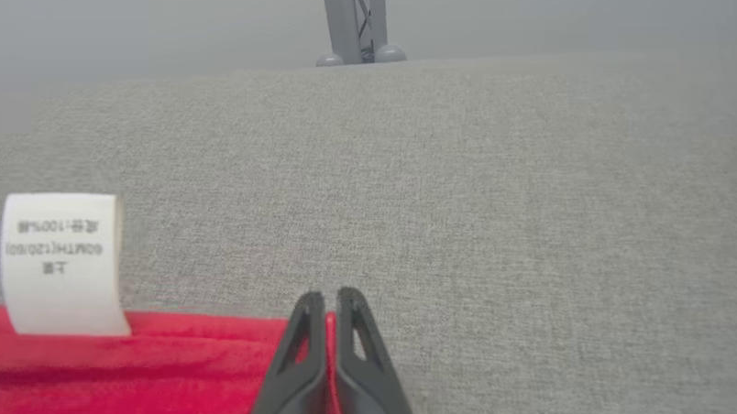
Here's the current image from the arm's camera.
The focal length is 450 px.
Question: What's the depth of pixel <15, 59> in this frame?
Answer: 24.2 in.

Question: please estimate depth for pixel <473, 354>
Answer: Estimated at 5.7 in.

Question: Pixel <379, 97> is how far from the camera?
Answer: The camera is 10.7 in from pixel <379, 97>.

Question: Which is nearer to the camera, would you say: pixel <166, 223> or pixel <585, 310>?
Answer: pixel <585, 310>

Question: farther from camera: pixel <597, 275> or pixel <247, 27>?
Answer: Pixel <247, 27> is further away.

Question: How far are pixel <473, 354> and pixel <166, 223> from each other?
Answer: I get 5.7 in.

